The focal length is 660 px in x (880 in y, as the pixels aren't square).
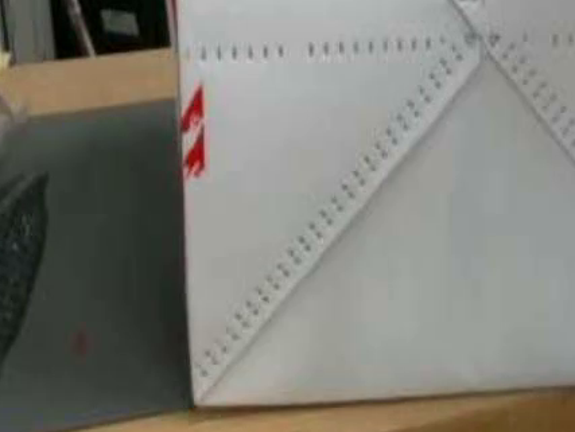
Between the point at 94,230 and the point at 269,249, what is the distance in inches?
8.07

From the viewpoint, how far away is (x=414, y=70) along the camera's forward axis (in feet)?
0.649

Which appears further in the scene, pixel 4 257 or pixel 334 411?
pixel 334 411

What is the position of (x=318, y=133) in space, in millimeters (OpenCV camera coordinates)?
(9, -19, 199)

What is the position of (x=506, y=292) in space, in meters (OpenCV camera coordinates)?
(0.073, 0.019, 0.221)

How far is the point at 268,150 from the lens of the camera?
199 mm

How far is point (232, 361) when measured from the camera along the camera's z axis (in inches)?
8.59

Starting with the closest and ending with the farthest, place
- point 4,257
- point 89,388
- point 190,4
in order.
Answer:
point 4,257, point 190,4, point 89,388

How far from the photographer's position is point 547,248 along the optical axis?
0.219 m

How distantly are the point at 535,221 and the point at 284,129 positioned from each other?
86 mm

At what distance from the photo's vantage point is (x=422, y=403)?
8.95 inches

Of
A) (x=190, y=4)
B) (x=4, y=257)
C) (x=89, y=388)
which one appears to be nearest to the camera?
(x=4, y=257)

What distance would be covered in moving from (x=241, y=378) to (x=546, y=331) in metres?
0.103

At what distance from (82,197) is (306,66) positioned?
275mm

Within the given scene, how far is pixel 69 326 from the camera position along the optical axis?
296 millimetres

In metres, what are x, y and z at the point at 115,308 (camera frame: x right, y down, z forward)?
(-0.082, 0.032, 0.307)

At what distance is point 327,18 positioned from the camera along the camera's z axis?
7.48 inches

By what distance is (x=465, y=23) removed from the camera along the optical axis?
19.7 cm

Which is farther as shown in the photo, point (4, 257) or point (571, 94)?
point (571, 94)

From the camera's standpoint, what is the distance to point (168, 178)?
1.470 ft

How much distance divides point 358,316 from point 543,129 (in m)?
0.074

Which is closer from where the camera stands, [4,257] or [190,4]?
[4,257]

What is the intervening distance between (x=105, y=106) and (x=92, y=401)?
400 millimetres
